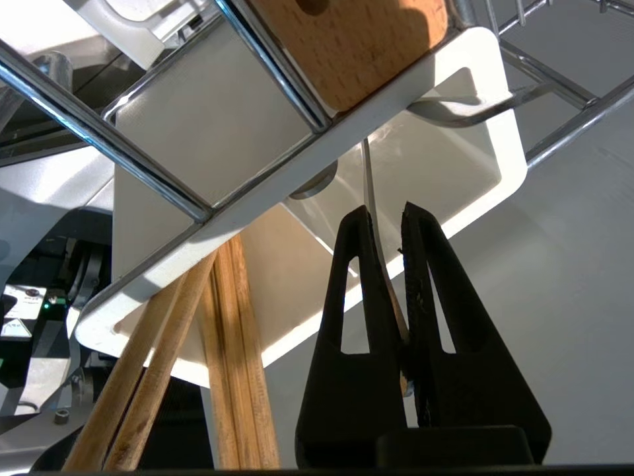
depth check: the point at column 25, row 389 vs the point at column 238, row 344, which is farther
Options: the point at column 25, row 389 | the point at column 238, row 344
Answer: the point at column 25, row 389
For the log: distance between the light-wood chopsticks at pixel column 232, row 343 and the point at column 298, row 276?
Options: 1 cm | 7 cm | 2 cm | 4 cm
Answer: 4 cm
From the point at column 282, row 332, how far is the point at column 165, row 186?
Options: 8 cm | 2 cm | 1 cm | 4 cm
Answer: 8 cm
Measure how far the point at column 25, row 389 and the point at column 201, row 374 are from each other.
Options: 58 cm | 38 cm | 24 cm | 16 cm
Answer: 58 cm
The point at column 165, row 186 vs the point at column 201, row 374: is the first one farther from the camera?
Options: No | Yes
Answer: No
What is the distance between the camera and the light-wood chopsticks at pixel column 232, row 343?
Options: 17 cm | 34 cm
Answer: 17 cm
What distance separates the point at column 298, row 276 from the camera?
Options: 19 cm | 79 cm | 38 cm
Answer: 19 cm
